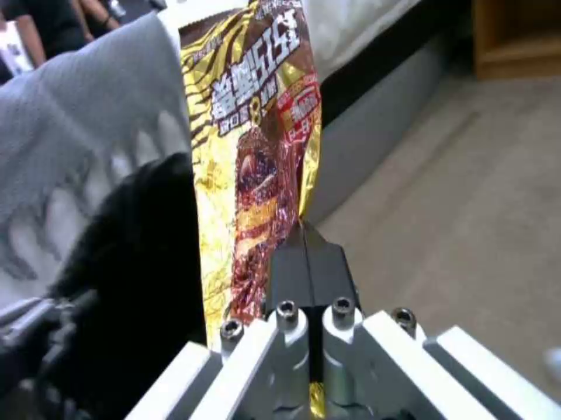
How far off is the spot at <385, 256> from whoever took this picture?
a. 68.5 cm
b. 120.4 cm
a

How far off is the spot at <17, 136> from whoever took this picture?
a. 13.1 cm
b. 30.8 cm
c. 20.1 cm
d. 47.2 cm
d

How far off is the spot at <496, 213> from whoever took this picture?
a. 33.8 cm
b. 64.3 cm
b

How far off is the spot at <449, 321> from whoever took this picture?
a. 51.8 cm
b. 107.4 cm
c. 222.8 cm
a

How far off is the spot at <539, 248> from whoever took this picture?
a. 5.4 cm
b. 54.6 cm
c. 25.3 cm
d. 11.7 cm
b

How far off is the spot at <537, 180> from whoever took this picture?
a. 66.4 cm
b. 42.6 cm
a

